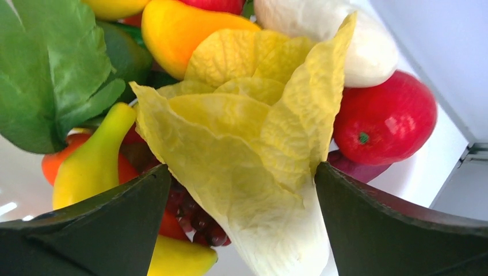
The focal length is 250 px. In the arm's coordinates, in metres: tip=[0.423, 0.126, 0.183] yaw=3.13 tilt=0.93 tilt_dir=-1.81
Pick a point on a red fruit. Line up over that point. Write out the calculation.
Red fruit: pixel (387, 116)
Going straight down, the gripper lands at: (239, 167)
Offset right in the picture ~ 0.106 m
Offset up in the picture ~ 0.032 m
Picture right, in the arm's axes = (cos(yaw), sin(yaw)) = (cos(3.13), sin(3.13)) = (-1.000, 0.012)
Picture up, in the arm's axes = (-sin(yaw), cos(yaw)) = (-0.012, -1.000)
Move = offset right * picture right + offset up * picture up = 0.106 * (-1.000, 0.012) + 0.032 * (-0.012, -1.000) = (-0.106, -0.031) m
New position = tip + move = (0.423, 0.126) + (-0.106, -0.031) = (0.317, 0.095) m
Distance to move = sqrt((-0.106)**2 + (-0.031)**2) = 0.110 m
Lined up before moving (within 0.02 m)? 0.110 >= 0.02, so no
